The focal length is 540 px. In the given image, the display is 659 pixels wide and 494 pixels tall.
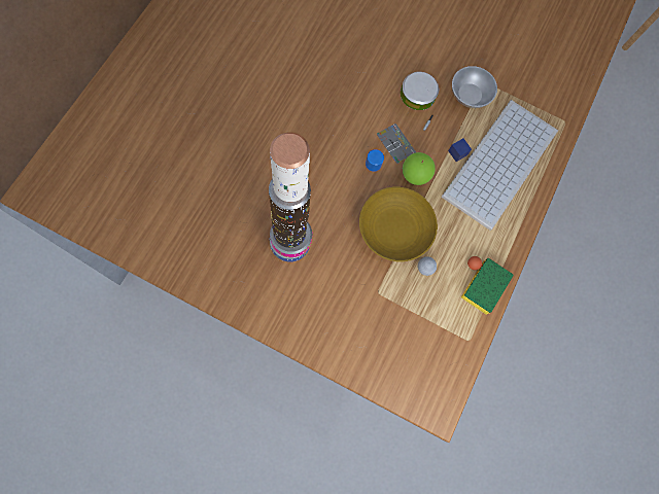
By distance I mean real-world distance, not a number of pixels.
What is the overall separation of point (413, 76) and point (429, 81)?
4.0 cm

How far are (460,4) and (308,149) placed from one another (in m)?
0.86

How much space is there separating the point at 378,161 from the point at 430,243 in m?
0.21

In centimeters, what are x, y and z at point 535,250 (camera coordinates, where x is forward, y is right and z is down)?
(205.2, 79.1, 1.4)

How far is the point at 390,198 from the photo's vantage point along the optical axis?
45.71 inches

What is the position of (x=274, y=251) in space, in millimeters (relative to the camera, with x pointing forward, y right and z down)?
(1100, -113, 10)

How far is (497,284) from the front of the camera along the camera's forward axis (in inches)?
43.74

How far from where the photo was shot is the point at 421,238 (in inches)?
45.11

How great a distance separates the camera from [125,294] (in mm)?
1909

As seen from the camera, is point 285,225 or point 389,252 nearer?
point 285,225

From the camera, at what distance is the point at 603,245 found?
2076 millimetres

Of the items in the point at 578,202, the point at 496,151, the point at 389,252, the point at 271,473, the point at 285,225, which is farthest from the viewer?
the point at 578,202

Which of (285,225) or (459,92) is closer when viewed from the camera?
(285,225)

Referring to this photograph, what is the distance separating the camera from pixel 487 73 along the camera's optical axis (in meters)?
1.24

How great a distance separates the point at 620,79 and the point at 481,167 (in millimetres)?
1516

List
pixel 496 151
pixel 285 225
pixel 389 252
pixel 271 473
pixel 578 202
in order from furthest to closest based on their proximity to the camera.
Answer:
1. pixel 578 202
2. pixel 271 473
3. pixel 496 151
4. pixel 389 252
5. pixel 285 225

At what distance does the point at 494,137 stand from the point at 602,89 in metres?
1.38

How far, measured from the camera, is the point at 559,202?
2114 mm

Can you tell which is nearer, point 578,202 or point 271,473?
point 271,473

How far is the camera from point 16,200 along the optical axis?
112.7 cm

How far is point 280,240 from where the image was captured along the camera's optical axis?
1025mm

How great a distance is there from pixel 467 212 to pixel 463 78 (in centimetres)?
33.3

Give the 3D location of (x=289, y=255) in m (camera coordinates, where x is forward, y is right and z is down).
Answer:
(1.076, -0.080, 0.018)
